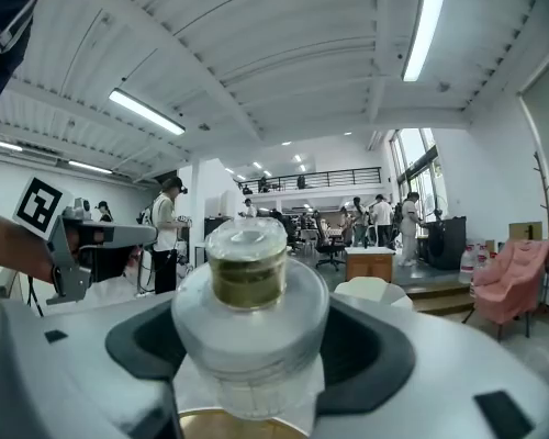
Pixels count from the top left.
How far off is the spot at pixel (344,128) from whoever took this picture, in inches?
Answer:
95.6 in
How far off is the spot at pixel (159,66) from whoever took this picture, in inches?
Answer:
46.3 in
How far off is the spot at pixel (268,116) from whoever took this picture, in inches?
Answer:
96.7 in
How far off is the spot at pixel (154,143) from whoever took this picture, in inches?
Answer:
103.0 in
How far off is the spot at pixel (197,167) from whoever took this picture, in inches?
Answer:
130.5 in
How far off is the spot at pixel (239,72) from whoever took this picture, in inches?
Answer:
60.1 in
